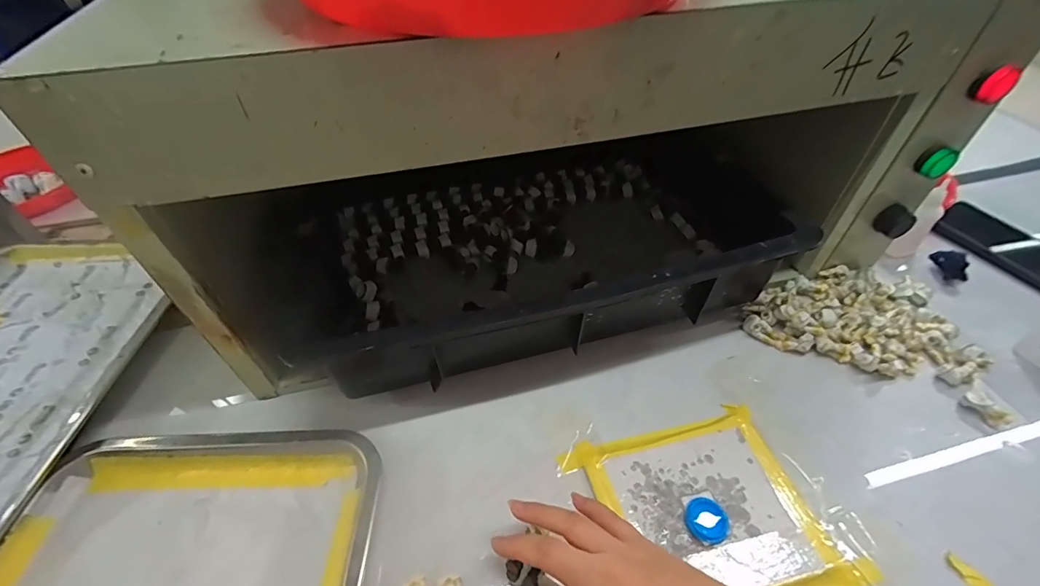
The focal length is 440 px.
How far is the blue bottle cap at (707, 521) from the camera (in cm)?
31.6
